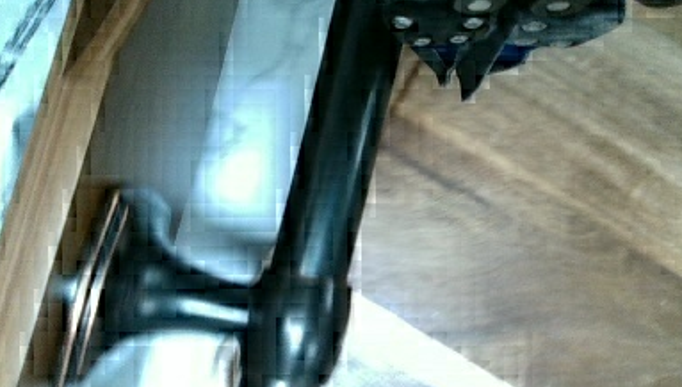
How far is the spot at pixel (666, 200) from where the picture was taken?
Looks like 221 millimetres.

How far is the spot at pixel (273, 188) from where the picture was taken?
Looks like 222 millimetres.

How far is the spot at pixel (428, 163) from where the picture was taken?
Looks like 217 millimetres.

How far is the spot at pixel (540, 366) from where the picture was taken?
Looks like 213 millimetres.

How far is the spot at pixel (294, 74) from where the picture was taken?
Looks like 226 millimetres.

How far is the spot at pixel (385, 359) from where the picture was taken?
Looks like 210 millimetres.

